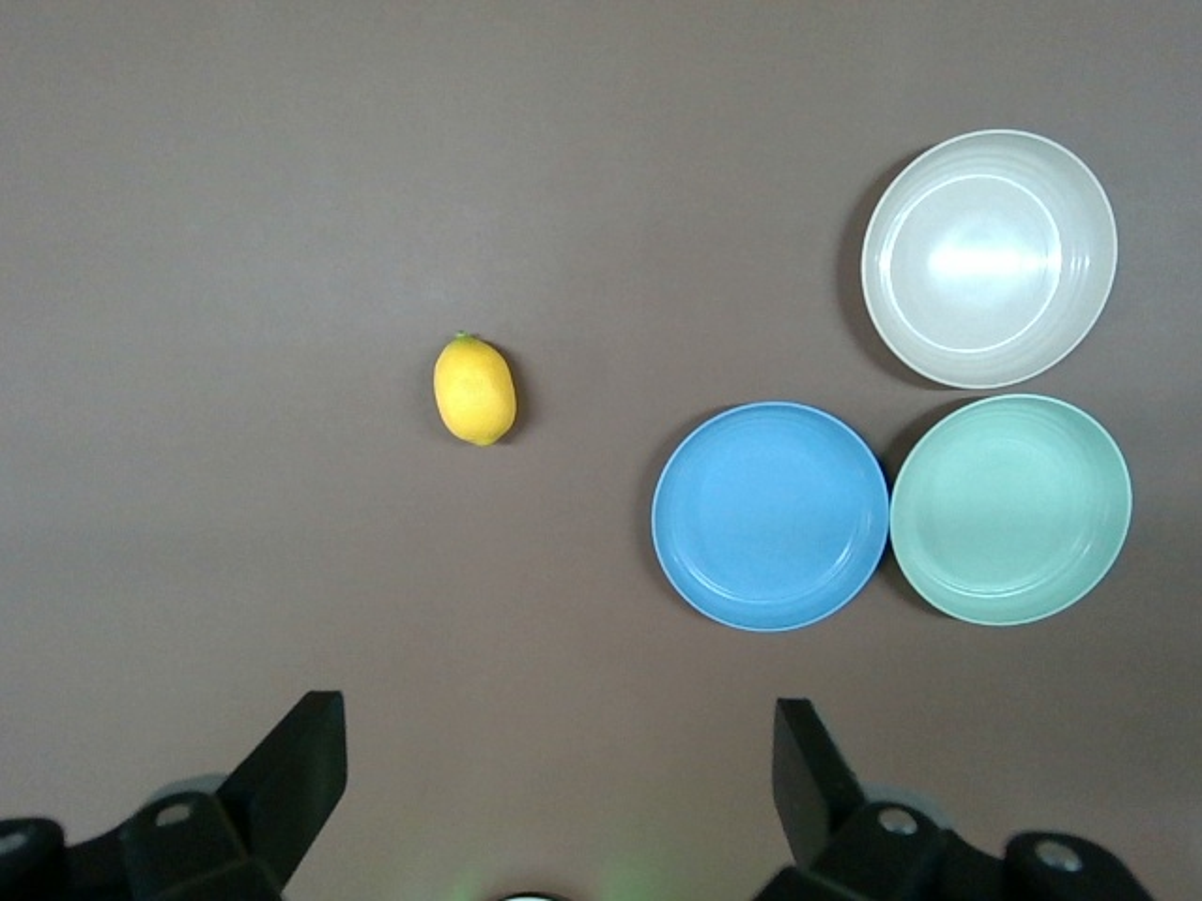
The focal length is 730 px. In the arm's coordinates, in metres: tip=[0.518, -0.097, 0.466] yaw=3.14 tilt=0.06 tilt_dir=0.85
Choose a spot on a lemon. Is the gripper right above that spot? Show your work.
Lemon: at (474, 380)
Spot straight below the gripper: (617, 457)
Offset right in the image ≈ -0.105 m
Offset up in the image ≈ 0.071 m
Image right, in the arm's axes = (cos(yaw), sin(yaw)) = (cos(3.14), sin(3.14)) = (-1.000, 0.002)
Image up, in the arm's axes = (-sin(yaw), cos(yaw)) = (-0.002, -1.000)
Move = offset right * image right + offset up * image up = -0.105 * (-1.000, 0.002) + 0.071 * (-0.002, -1.000) = (0.105, -0.071) m
New position = tip + move = (0.518, -0.097) + (0.105, -0.071) = (0.623, -0.168) m
Length of the move = sqrt(0.105^2 + (-0.071)^2) = 0.127 m
Lined up (within 0.02 m)? 0.127 >= 0.02, so no
